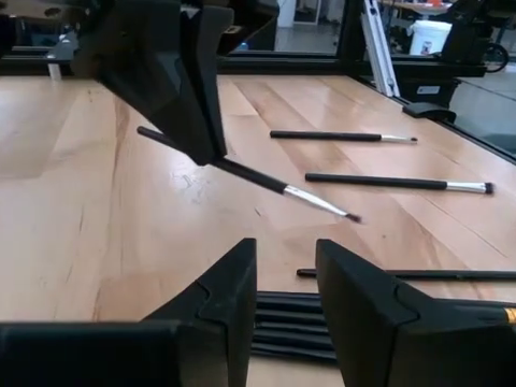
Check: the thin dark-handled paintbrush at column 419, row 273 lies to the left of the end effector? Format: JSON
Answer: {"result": false}
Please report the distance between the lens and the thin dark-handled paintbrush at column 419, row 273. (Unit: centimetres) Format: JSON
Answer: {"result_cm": 17.6}
